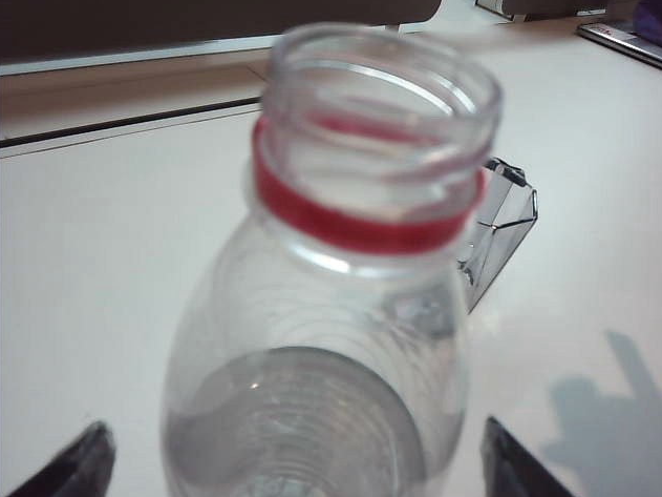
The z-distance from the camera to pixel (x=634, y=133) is 66.9 centimetres.
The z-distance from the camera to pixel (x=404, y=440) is 26.8 centimetres.
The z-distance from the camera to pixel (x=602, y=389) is 32.0 centimetres.
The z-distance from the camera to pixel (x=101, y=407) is 25.8 centimetres.
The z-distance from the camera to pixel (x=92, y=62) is 55.1 centimetres.
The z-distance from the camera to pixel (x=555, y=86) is 76.2 centimetres.
